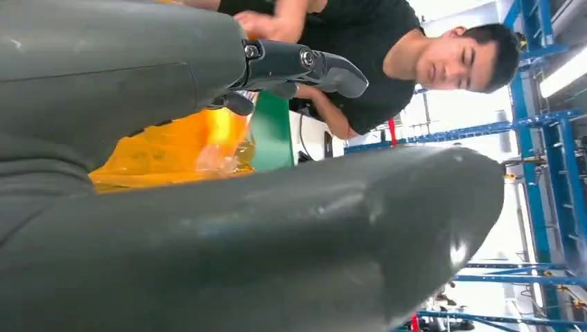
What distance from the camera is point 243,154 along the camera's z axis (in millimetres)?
647

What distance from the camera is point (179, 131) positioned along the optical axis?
457 millimetres

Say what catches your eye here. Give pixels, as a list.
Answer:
- yellow sheet [172, 149]

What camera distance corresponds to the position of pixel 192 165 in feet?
1.554

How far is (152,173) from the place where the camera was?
0.413 metres
